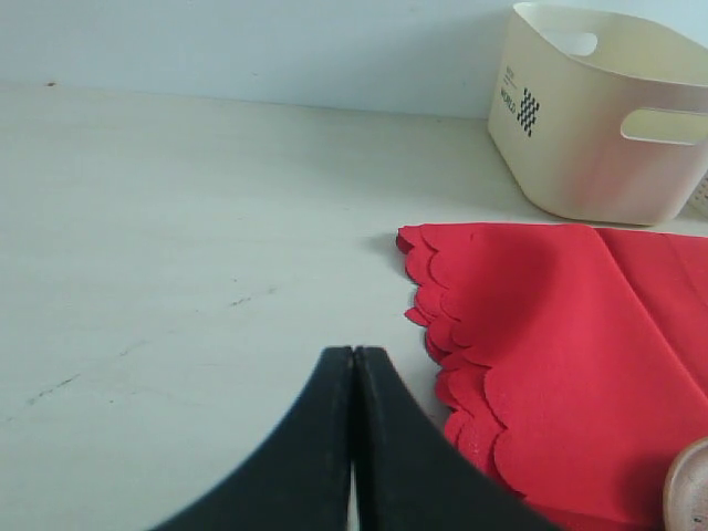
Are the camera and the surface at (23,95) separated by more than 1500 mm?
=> nope
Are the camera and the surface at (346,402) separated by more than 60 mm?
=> yep
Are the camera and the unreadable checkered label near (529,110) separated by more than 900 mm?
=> nope
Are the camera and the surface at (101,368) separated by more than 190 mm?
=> yep
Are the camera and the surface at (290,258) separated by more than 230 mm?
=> yep
